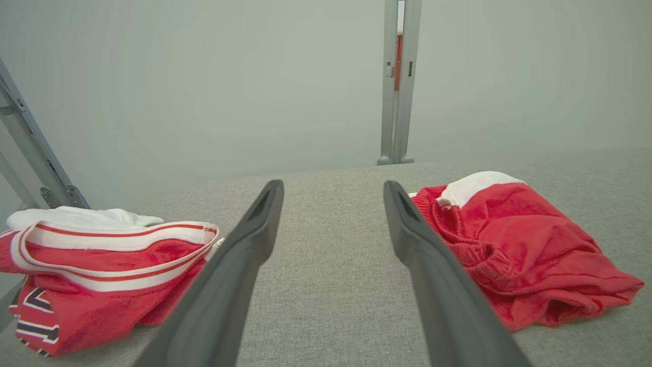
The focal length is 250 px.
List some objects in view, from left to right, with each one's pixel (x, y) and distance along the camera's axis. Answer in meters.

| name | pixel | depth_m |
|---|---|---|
| red basketball jersey | [81, 289] | 0.193 |
| white cloth | [115, 218] | 0.286 |
| metal frame post | [387, 159] | 0.738 |
| metal frame post | [409, 36] | 0.581 |

